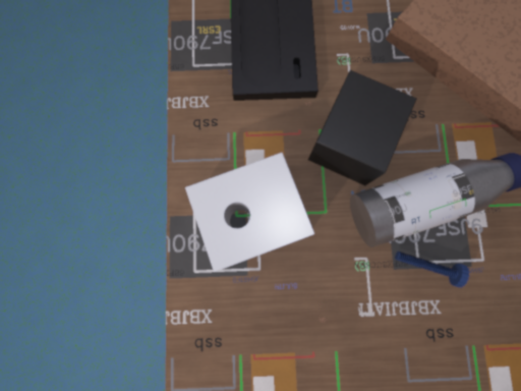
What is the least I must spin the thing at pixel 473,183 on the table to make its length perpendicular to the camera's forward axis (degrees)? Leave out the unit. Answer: 18
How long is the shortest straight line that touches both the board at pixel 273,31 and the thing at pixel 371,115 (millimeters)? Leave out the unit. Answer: 17
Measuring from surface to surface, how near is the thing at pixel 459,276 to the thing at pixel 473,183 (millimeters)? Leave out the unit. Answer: 13
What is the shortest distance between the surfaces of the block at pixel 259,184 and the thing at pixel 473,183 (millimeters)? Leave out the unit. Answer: 44
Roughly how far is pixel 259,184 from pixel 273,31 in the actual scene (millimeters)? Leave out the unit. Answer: 161
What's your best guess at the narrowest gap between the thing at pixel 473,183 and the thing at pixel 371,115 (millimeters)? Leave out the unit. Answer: 5
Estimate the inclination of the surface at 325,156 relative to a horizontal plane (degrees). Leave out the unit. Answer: 90
